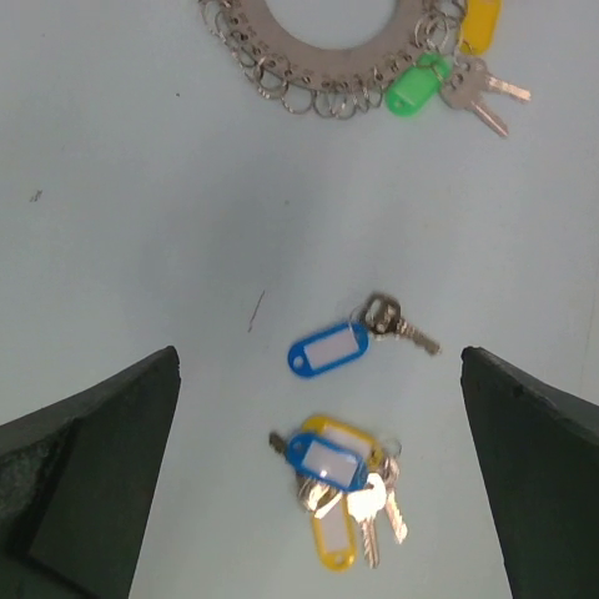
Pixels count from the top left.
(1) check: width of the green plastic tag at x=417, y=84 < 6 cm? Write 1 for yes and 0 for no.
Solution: 1
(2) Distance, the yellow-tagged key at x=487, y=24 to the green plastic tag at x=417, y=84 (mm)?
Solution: My estimate is 61 mm.
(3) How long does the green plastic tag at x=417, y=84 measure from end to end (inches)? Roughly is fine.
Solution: I'd say 2 in.
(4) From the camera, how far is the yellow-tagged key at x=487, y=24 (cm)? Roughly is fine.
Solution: Close to 31 cm.
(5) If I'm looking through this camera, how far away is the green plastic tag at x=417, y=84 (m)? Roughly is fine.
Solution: Looks like 0.30 m.
